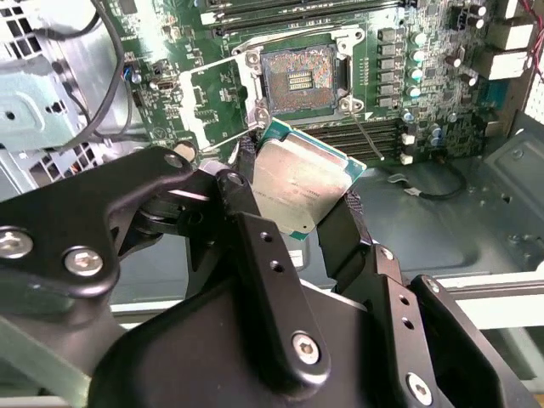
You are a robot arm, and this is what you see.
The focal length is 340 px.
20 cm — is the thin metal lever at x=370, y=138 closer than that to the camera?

no

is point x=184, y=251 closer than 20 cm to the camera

no

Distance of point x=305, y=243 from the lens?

about 25.5 cm

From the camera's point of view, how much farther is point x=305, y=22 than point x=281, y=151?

about 11.4 cm

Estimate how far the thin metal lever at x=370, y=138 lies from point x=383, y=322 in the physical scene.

about 24.2 cm

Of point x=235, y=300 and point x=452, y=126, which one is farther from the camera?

point x=452, y=126

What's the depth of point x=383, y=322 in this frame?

about 8.5 cm

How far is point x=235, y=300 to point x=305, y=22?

about 23.8 cm

